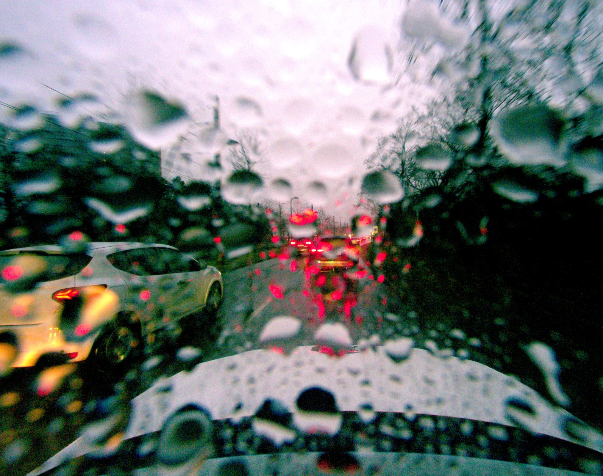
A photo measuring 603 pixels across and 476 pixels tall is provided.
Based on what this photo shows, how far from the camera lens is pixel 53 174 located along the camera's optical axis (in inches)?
1005

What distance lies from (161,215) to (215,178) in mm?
4885

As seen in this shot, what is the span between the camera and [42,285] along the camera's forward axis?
2963 millimetres

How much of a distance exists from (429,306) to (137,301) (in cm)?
476

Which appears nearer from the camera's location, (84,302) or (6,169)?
(84,302)

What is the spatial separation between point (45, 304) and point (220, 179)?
12.7 m

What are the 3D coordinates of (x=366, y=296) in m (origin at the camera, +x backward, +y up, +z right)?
(-9.62, -1.96, 2.25)

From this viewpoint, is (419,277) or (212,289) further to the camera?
(419,277)

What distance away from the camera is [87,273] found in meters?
3.30

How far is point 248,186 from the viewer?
20.4m

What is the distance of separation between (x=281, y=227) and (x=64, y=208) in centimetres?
2750

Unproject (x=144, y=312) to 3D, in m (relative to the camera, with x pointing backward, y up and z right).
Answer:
(-4.04, -0.96, -2.03)

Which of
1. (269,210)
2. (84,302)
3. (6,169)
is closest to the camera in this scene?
(84,302)

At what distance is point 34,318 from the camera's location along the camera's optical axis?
2805mm

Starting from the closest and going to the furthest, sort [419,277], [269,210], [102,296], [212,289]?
[102,296], [212,289], [419,277], [269,210]

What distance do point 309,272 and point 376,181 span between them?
18740 millimetres

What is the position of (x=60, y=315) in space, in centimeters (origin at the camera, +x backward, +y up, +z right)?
(-296, -71, -223)

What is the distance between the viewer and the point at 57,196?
89.1 feet

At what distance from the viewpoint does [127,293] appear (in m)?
3.79

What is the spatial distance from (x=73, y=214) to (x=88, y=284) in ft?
144

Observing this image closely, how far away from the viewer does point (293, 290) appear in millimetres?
9939

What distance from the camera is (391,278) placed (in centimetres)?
933

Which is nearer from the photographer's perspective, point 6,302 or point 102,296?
point 6,302
